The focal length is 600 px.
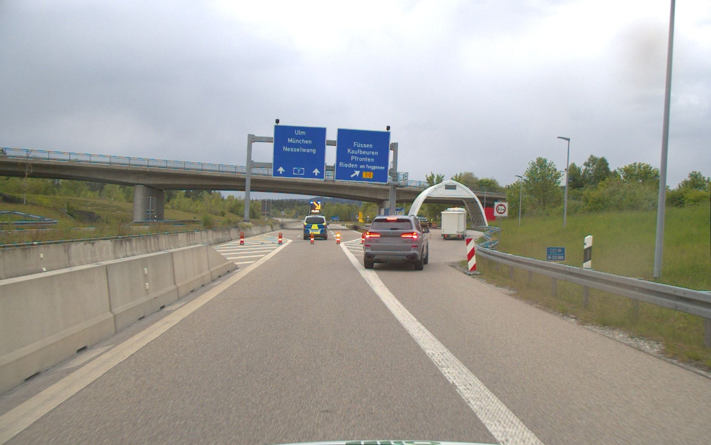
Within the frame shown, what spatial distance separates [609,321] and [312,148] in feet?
170

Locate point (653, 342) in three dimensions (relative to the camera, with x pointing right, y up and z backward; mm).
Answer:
(3976, -1595, -8126)

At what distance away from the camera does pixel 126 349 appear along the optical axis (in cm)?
711

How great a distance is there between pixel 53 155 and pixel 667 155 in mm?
80580

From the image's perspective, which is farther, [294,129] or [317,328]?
[294,129]

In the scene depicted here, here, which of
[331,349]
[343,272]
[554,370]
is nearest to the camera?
[554,370]

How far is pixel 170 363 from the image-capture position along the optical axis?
21.0 ft

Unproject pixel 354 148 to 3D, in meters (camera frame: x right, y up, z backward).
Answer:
(-0.67, 6.76, -60.13)

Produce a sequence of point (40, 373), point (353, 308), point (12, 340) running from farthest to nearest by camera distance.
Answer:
point (353, 308) → point (40, 373) → point (12, 340)

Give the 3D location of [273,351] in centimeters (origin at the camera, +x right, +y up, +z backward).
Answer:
(-104, -149, -704)

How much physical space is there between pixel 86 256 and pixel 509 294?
38.1ft

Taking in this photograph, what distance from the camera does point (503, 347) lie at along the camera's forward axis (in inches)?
295

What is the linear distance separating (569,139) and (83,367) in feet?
123

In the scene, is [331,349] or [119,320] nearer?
[331,349]

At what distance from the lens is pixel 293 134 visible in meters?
59.7

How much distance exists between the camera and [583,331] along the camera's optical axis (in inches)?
341

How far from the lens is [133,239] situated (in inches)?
832

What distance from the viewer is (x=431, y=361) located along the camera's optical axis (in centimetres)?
663

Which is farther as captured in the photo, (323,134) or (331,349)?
(323,134)

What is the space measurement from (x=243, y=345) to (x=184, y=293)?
5003mm

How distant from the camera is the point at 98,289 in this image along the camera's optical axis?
7578mm

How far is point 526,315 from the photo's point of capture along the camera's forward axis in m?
10.2

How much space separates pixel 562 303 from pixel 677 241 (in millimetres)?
13448
